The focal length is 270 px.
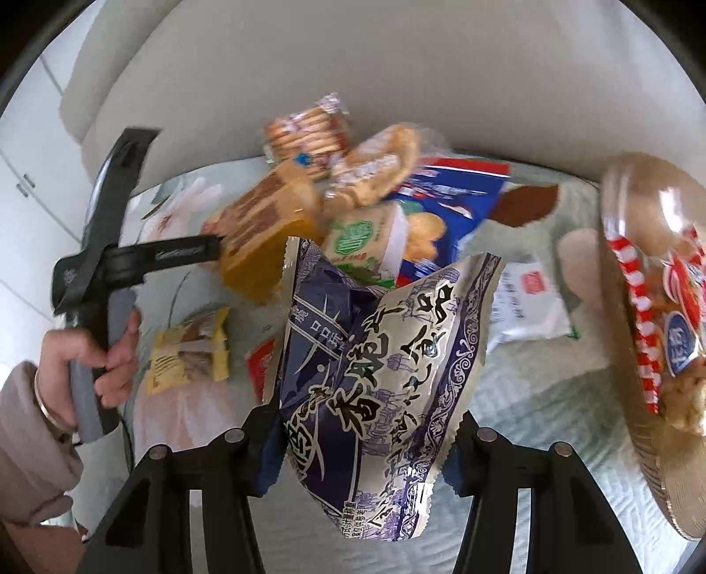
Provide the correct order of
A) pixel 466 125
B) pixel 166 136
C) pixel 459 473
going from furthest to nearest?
pixel 166 136
pixel 466 125
pixel 459 473

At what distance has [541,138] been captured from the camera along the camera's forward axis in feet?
0.497

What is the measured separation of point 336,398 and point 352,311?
3.1cm

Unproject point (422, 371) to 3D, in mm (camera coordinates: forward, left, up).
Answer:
(78, -21, -19)

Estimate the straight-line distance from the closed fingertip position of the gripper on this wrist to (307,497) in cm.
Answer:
8.8

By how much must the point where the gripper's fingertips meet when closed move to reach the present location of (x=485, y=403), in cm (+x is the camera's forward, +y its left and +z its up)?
(0.6, -7.4, -1.8)

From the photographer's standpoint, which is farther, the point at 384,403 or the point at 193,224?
the point at 193,224

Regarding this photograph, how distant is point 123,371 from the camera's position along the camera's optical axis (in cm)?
14.2

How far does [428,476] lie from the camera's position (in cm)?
7.7

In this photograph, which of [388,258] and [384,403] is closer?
[384,403]

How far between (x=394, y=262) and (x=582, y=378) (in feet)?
0.449

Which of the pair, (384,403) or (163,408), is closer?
(384,403)

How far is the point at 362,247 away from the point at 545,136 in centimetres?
18.8

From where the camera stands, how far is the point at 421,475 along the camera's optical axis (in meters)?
0.076

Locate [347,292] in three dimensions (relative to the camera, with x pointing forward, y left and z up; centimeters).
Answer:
(9.9, 0.2, 0.5)

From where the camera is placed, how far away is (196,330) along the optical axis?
21.3 cm

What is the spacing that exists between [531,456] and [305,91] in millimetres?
298

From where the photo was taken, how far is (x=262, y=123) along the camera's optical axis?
243 mm

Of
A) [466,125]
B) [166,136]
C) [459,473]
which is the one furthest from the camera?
[166,136]

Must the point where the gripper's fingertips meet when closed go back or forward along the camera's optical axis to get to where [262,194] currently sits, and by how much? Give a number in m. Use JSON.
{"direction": "forward", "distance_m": 0.051}

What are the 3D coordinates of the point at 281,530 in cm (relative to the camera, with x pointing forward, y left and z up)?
(13.1, 4.7, -14.7)

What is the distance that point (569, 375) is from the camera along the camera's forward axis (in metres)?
0.123

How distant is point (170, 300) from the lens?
256mm

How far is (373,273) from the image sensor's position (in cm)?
12.9

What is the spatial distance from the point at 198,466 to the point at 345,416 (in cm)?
5.0

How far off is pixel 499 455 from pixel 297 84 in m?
0.296

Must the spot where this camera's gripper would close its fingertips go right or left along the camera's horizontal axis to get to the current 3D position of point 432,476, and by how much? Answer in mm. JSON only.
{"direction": "right", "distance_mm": 26}
